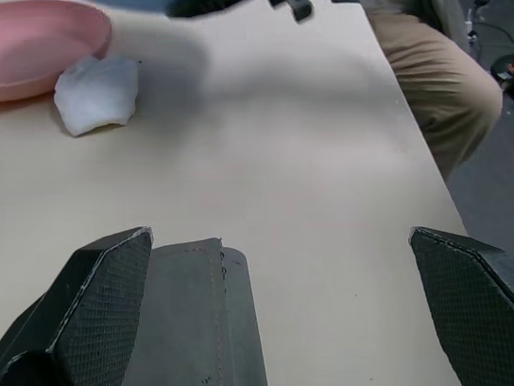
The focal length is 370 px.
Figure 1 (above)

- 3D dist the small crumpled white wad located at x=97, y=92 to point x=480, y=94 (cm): 78.2
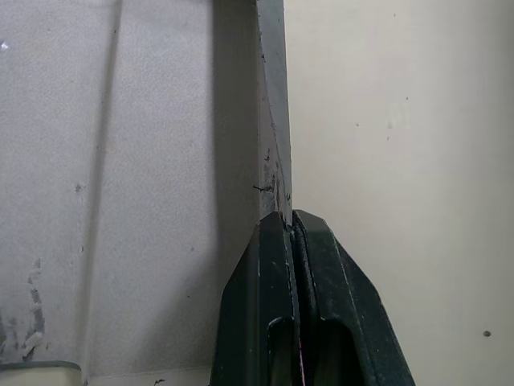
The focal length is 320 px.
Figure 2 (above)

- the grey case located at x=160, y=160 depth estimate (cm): 12.5
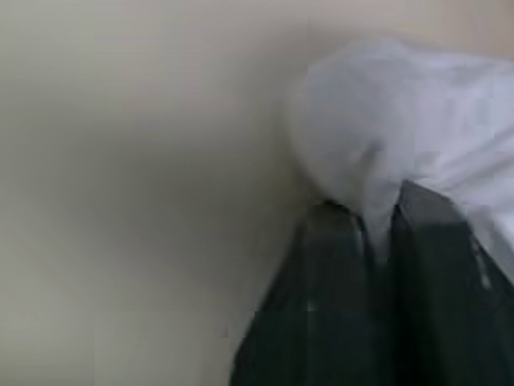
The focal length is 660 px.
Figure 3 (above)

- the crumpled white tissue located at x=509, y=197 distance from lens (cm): 9.3
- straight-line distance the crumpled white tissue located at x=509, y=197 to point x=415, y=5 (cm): 5.7
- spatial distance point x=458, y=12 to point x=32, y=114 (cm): 8.6
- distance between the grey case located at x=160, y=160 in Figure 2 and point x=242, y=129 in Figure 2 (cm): 3.5
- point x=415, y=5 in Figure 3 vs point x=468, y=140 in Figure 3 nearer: point x=468, y=140 in Figure 3
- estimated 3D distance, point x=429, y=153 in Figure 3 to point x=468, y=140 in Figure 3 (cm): 0.8
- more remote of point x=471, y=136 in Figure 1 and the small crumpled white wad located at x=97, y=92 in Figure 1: point x=471, y=136 in Figure 1
